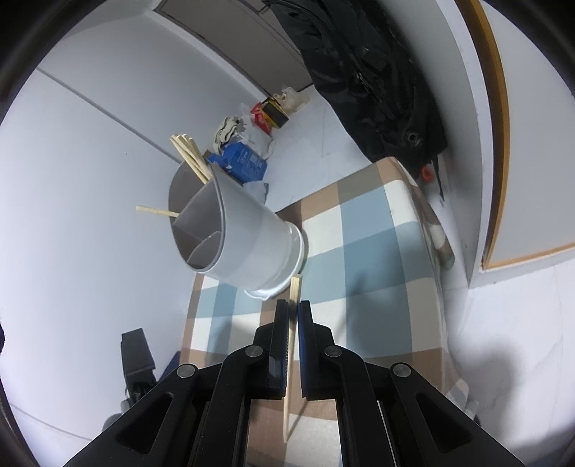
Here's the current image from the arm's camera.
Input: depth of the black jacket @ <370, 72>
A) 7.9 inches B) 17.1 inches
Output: A
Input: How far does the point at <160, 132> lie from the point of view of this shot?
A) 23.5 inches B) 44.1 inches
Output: B
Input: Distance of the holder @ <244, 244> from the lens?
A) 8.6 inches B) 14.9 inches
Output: A
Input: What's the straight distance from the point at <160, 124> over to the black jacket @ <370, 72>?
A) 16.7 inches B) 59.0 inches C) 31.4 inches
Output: B
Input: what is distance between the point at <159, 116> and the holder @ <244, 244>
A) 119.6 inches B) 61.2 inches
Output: B
